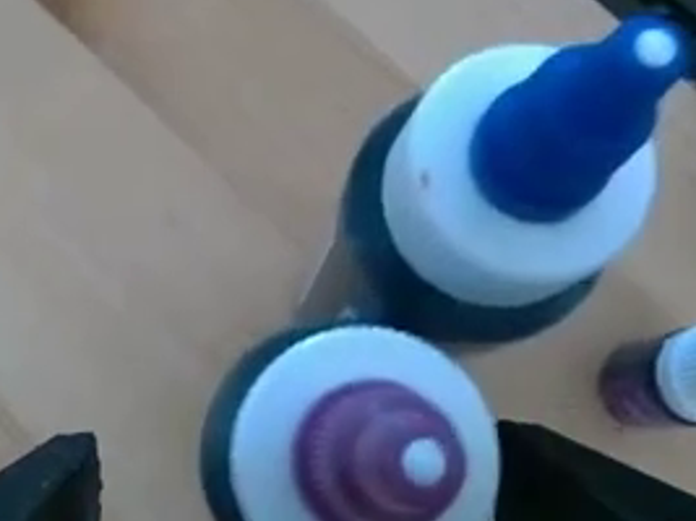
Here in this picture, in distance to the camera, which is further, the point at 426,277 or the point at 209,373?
the point at 209,373

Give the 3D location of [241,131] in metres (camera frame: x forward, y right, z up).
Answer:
(0.177, -0.023, 0.027)

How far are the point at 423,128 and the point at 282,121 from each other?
98 mm

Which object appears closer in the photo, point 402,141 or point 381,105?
point 402,141

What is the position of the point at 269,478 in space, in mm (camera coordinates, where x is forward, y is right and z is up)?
(73, -7, -19)

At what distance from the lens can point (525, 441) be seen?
0.338 feet

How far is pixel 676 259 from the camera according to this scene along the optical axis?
7.22 inches

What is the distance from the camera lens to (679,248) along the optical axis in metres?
0.18

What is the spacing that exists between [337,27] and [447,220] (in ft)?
0.36

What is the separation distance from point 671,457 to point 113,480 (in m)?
0.11

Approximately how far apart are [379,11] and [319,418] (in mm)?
132

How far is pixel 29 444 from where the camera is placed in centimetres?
15.7

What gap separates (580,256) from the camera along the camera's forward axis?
8.5cm

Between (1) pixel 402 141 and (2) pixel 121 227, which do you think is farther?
(2) pixel 121 227

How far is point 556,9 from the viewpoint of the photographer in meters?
0.19

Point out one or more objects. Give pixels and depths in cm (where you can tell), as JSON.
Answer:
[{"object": "blue-tipped bottle", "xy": [520, 175], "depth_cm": 7.8}, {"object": "purple-tipped cap", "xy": [355, 457]}]

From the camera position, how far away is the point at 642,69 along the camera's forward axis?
0.214ft

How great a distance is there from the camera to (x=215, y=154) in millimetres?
175
